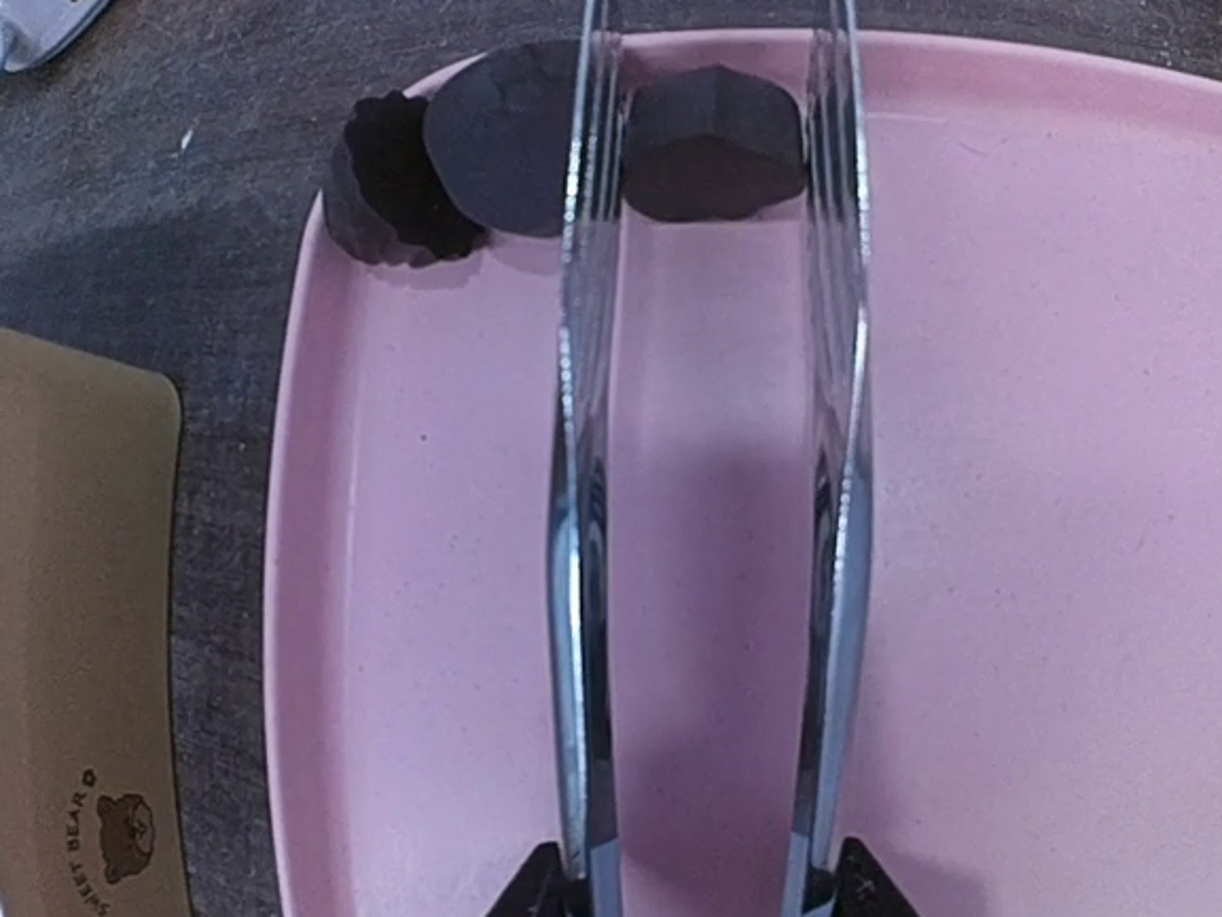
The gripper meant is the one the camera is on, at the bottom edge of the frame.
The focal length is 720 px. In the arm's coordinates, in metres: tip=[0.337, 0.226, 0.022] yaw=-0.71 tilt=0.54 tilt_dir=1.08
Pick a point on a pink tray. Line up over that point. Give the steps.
Pink tray: pixel (1104, 784)
Spot straight below the gripper: (707, 849)
Error right in the image ~ 0.063 m
Error up in the image ~ 0.007 m
Image right, in the arm's axes = (cos(yaw), sin(yaw)) = (cos(-0.71), sin(-0.71)) = (0.758, -0.652)
Image up, in the arm's axes = (-sin(yaw), cos(yaw)) = (0.652, 0.758)
Move = error right * image right + error up * image up = 0.063 * (0.758, -0.652) + 0.007 * (0.652, 0.758) = (0.052, -0.036) m
New position = tip + move = (0.337, 0.226) + (0.052, -0.036) = (0.389, 0.190) m
Distance to move = sqrt(0.052**2 + (-0.036)**2) = 0.063 m
Lined up already (within 0.02 m)? 0.063 >= 0.02, so no
